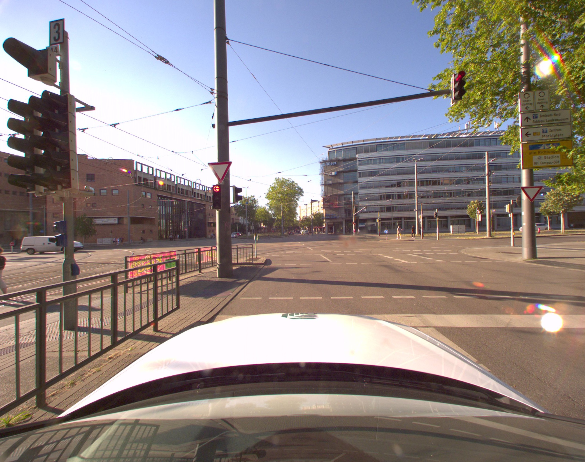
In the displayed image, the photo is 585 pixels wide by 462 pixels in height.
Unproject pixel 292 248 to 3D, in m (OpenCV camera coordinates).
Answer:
(-0.35, 1.68, 19.58)

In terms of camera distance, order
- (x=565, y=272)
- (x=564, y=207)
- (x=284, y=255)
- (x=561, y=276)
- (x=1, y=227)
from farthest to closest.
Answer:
(x=1, y=227) → (x=564, y=207) → (x=284, y=255) → (x=565, y=272) → (x=561, y=276)

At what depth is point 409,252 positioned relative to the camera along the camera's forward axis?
14277 millimetres

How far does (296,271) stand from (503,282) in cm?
623

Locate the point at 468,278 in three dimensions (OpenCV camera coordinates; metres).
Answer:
(5.28, 1.47, 6.73)

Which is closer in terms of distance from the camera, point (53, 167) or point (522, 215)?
point (53, 167)

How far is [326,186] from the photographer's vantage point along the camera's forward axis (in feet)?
212

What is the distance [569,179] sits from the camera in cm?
933

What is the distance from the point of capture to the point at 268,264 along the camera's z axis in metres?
10.4

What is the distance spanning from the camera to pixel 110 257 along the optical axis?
56.1 feet

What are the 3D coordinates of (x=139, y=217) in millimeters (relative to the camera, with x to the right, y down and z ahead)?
(-34574, -2652, 48159)

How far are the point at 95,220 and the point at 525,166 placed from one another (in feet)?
236

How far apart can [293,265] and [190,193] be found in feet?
253

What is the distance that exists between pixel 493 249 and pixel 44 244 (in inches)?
1618

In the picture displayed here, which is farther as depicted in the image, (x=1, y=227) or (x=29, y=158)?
(x=1, y=227)

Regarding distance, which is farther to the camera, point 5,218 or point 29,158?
point 5,218

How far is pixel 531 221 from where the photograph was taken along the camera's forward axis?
5367cm

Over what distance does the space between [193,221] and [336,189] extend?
47.0 m

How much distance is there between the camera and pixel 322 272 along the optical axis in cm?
802

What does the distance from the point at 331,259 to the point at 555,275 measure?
8016 mm

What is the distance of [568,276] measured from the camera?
6.80m

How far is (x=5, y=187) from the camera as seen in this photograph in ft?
162

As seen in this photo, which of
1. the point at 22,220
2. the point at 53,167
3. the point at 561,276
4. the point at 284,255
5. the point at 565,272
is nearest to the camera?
the point at 53,167
